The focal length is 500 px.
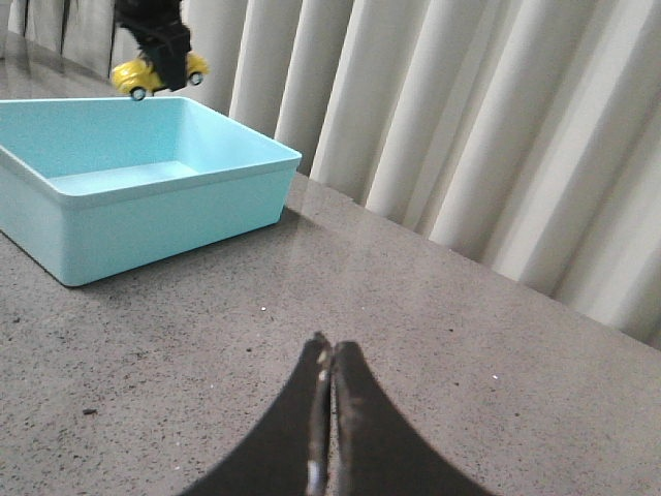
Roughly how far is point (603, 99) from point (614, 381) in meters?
0.327

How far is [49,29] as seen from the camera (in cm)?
119.1

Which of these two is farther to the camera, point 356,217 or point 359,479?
point 356,217

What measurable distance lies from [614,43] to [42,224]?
64.2 centimetres

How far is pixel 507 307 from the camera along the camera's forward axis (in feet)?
2.144

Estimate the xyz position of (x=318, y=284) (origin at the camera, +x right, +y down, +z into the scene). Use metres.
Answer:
(-0.019, 0.056, 0.591)

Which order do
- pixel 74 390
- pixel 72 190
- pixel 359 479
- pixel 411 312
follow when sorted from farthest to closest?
pixel 72 190 > pixel 411 312 > pixel 74 390 > pixel 359 479

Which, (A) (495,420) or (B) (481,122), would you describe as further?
(B) (481,122)

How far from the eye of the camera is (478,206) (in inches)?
28.91

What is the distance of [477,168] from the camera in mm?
707

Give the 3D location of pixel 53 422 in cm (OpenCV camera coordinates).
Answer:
(-19.3, 12.7, 35.0)

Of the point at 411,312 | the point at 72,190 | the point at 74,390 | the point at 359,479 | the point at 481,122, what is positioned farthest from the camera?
the point at 481,122

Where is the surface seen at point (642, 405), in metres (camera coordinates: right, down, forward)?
(0.324, 0.177, 0.536)

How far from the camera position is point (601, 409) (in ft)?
1.683

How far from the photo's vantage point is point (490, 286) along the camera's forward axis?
69.6cm

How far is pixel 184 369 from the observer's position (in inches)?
16.61

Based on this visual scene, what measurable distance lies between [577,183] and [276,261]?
1.306 feet

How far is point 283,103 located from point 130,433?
624 mm

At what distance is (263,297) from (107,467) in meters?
0.239

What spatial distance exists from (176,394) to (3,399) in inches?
4.54

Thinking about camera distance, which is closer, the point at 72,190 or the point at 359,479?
the point at 359,479

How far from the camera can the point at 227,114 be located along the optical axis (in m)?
1.001

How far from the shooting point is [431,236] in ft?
2.604
